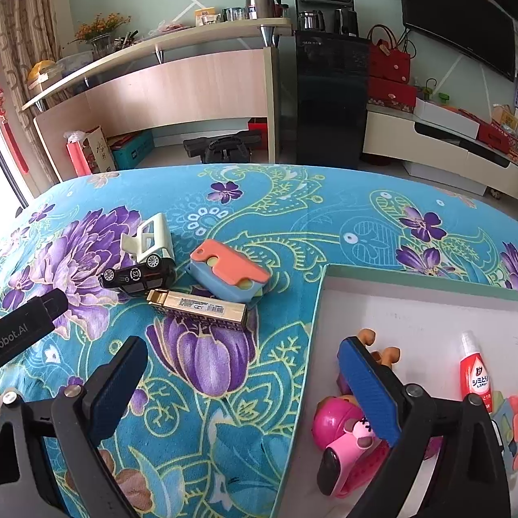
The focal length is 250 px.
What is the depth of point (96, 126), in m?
1.261
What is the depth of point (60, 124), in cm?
98.1
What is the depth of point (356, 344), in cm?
10.0
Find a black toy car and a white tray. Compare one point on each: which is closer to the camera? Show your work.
Black toy car: pixel (153, 274), depth: about 19.9 cm
White tray: pixel (419, 314), depth: about 17.3 cm
Depths: 17.3 < 19.9
Answer: white tray
